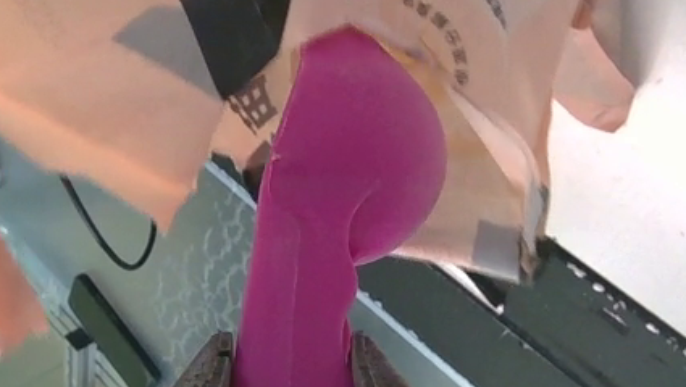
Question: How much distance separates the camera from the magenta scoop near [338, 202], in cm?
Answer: Close to 15.7 cm.

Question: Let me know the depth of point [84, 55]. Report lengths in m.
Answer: Its depth is about 0.169 m.

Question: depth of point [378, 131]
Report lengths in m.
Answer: About 0.170 m from the camera.

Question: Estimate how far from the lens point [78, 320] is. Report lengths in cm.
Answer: 82.1 cm from the camera.

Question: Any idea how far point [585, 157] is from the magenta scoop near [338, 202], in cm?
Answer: roughly 24.1 cm

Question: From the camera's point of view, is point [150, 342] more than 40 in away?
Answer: no

